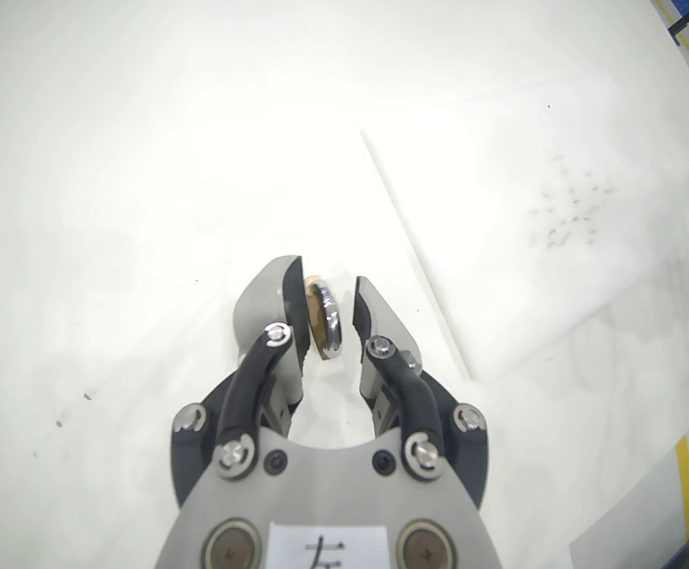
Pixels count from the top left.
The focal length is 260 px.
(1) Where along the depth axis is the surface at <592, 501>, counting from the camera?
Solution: 19.3 cm.
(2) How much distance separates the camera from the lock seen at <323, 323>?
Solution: 12.2 cm.
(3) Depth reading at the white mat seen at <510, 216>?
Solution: 19.3 cm.
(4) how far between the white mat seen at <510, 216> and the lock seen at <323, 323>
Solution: 17.3 cm.
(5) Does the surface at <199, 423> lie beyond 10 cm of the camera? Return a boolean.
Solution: False
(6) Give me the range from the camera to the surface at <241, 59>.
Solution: 17.2 cm.
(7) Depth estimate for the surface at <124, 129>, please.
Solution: 15.5 cm.
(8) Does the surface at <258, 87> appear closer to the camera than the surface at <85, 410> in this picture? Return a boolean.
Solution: False
